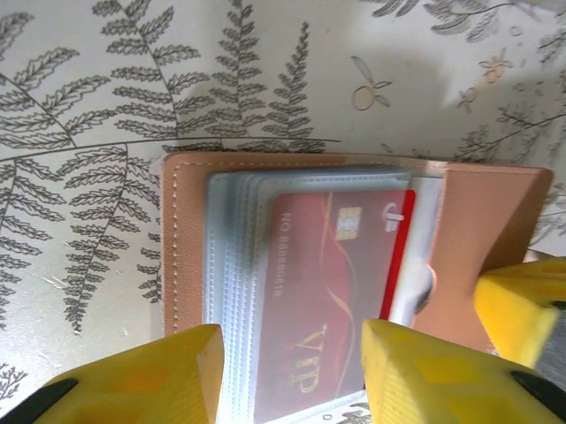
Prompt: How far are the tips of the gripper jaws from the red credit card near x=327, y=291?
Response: 25 millimeters.

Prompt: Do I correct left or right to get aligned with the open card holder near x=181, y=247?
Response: Left.

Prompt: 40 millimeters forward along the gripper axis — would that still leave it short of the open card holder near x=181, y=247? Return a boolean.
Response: False

